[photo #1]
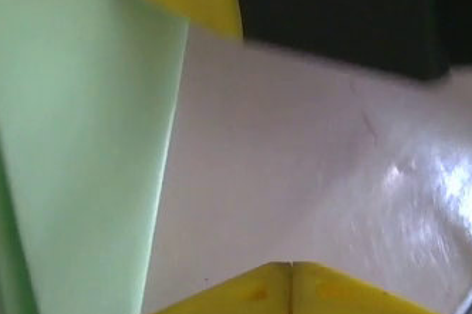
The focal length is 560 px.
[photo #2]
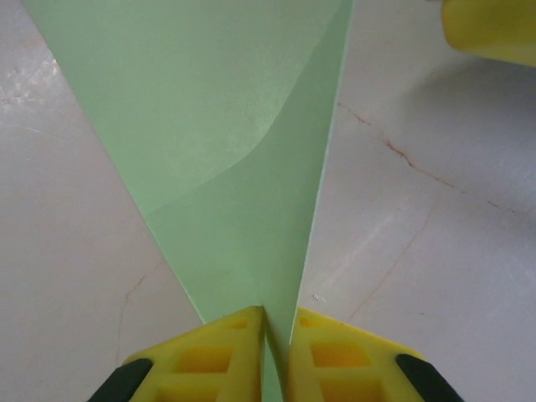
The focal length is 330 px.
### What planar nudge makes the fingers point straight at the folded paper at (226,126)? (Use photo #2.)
To line the gripper up with the folded paper at (226,126), it should move 1.6 cm to the left and 4.7 cm up.

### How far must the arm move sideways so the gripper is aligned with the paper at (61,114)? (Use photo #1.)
The lateral offset of the paper at (61,114) from the gripper fingertips is 4.6 cm to the left.

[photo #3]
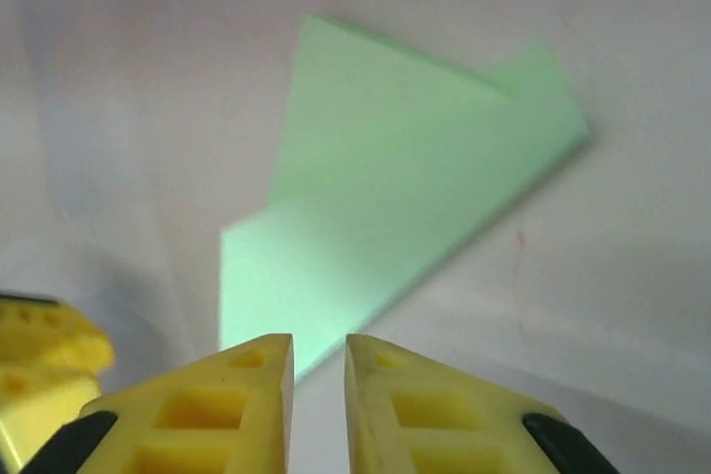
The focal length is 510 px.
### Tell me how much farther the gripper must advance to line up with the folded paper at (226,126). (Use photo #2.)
The approach-axis offset between the TCP and the folded paper at (226,126) is 4.0 cm.

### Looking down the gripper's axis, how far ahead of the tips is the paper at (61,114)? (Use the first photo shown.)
Projected onto the approach axis, the distance from the fingertips to the paper at (61,114) comes to 2.9 cm.

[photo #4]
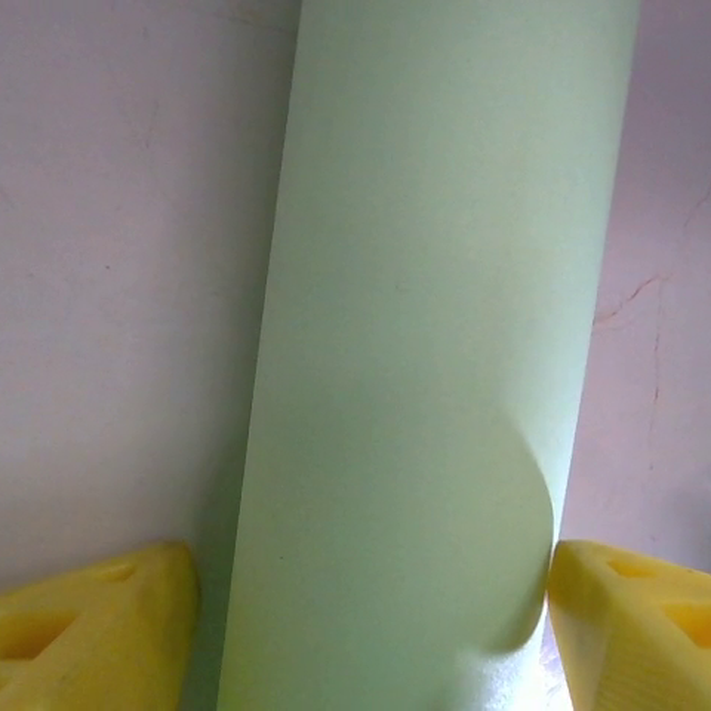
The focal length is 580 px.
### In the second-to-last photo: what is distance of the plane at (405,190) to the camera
The distance between the lens and the plane at (405,190) is 14.2 cm.

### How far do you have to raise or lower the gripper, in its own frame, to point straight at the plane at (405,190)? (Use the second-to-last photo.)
In the eye-in-hand camera, the up/down gap between the gripper's aim and the plane at (405,190) is 0.5 cm up.

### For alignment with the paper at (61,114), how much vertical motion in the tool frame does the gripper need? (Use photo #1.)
The end-effector-frame vertical offset from the gripper line to the paper at (61,114) comes out to 1.8 cm up.

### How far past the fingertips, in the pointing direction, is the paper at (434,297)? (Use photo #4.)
The fingertips would come level with the paper at (434,297) after a forward move of 0.5 cm.

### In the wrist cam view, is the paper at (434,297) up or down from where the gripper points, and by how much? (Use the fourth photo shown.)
Seen from the wrist camera, the paper at (434,297) sits off the gripper axis vertically, at 4.5 cm up.

